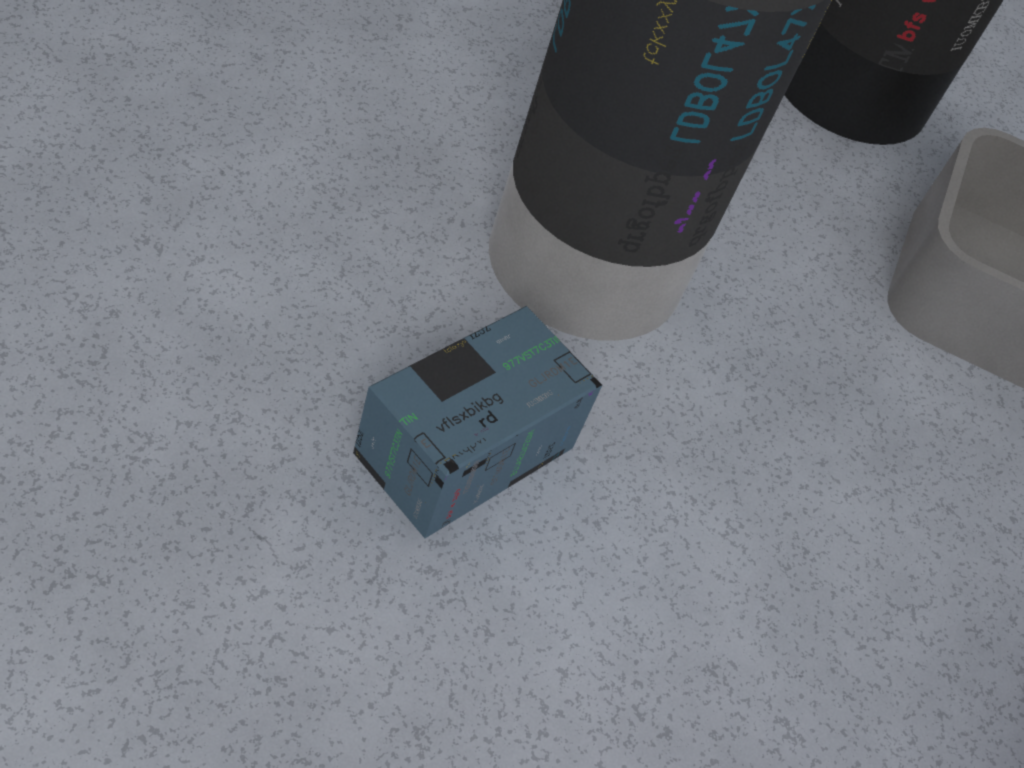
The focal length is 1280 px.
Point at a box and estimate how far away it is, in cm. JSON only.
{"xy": [473, 419], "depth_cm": 38.1}
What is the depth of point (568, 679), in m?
0.378
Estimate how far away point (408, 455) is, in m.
0.380
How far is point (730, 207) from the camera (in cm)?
52.3
